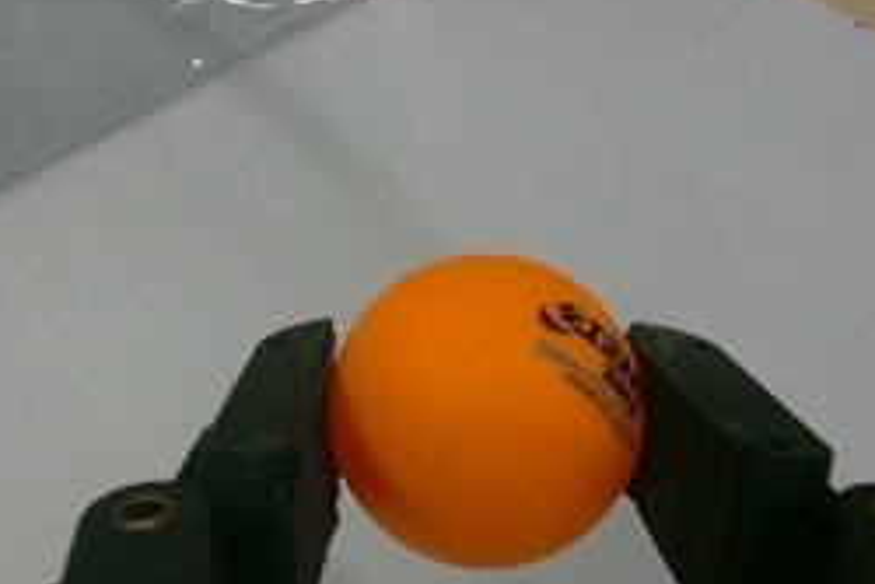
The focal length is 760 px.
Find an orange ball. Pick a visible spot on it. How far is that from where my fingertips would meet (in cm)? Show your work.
Where the fingertips would meet: at (478, 396), depth ≈ 11.2 cm
Orange ball: at (484, 393), depth ≈ 7.6 cm
Ahead = object depth - fingertip depth = 7.6 - 11.2 = -3.6 cm
Right of the fingertips ≈ -0.2 cm
Down from the fingertips ≈ -0.3 cm
Straight-line distance = √(ahead² + right² + down²) = √((-3.6)² + (-0.2)² + (-0.3)²) = 3.6 cm
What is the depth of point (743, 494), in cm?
7.1
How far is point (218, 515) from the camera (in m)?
0.071
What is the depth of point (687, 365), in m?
0.086
